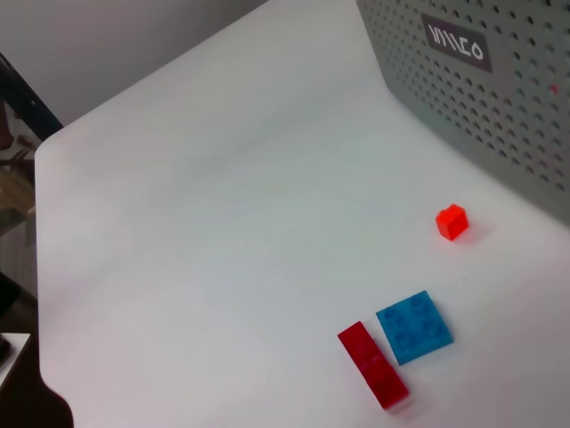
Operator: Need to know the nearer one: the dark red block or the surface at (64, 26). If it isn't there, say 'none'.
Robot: dark red block
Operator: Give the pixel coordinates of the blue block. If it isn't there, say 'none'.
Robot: (413, 326)
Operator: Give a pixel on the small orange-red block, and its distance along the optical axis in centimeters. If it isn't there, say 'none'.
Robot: (452, 221), 32.5 cm
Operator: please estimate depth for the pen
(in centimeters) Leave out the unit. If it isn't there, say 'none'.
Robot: none
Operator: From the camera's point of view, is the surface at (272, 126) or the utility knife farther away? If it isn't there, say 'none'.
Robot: none
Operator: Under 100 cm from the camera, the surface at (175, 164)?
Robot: Yes.
